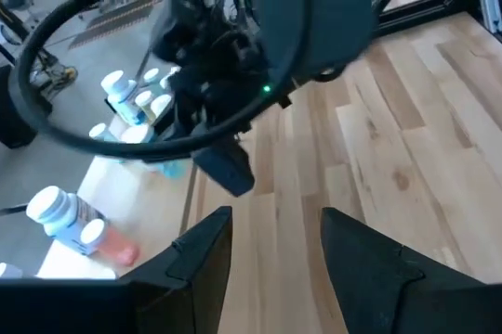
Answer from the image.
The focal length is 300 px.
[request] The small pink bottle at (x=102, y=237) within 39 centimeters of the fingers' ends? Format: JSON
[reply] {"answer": true}
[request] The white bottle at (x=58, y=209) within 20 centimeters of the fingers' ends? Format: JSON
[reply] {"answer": false}
